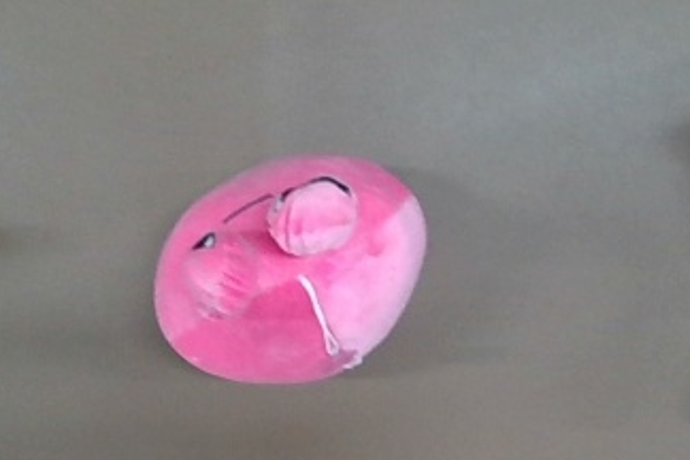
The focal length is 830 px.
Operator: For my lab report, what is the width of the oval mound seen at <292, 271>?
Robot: About 170 mm across.
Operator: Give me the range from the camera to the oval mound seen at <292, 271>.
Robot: About 484 mm from the camera.
